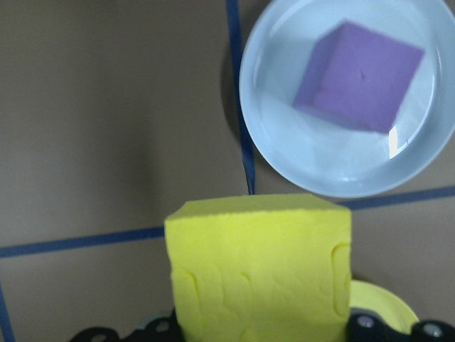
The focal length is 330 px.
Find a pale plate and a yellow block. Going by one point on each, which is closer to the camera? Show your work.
Pale plate: at (398, 142), depth ≈ 29.2 cm
Yellow block: at (260, 267), depth ≈ 10.9 cm
Compare the depths: 10.9 < 29.2
Answer: yellow block
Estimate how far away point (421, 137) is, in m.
0.290
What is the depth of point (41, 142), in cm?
27.6
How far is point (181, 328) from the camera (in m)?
0.113
